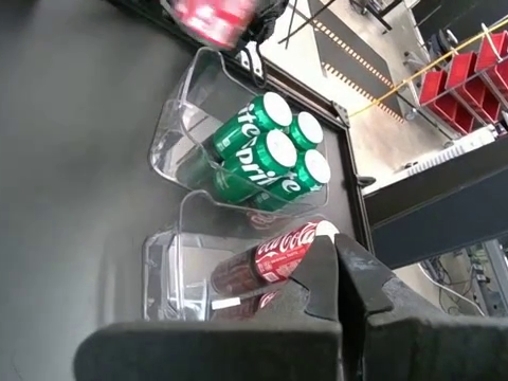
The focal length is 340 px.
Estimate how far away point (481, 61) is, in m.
3.38
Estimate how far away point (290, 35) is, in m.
2.55
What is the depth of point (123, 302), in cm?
36.4
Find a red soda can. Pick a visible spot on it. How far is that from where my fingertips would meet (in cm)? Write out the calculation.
Where the fingertips would meet: pixel (328, 249), depth: about 10.9 cm
Red soda can: pixel (215, 19), depth: about 33.5 cm
Forward = object depth - fingertip depth = 33.5 - 10.9 = 22.6 cm
Right of the fingertips: about -8.9 cm
Down from the fingertips: about -18.8 cm
Distance = sqrt(forward^2 + right^2 + down^2) = sqrt(22.6^2 + (-8.9)^2 + (-18.8)^2) = 30.7 cm
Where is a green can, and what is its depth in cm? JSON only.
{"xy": [264, 160], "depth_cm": 44.8}
